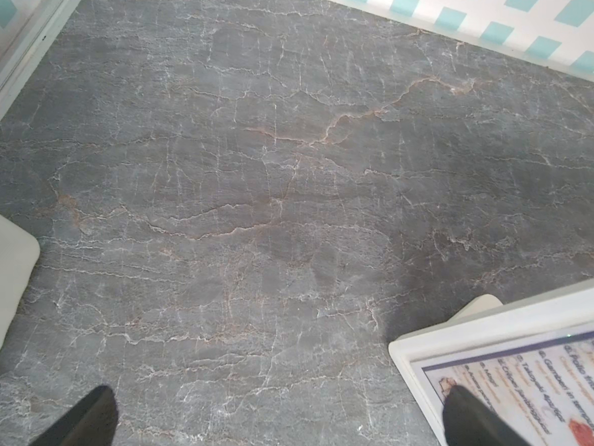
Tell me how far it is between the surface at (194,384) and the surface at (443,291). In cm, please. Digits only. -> 21.6
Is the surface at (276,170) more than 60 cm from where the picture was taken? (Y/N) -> N
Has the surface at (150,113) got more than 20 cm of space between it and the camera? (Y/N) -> Y
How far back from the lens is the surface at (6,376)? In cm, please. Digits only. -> 22.8
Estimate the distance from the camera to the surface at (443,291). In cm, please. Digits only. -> 30.2
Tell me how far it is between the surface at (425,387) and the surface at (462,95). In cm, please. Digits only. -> 28.4
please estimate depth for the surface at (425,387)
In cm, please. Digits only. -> 25.6
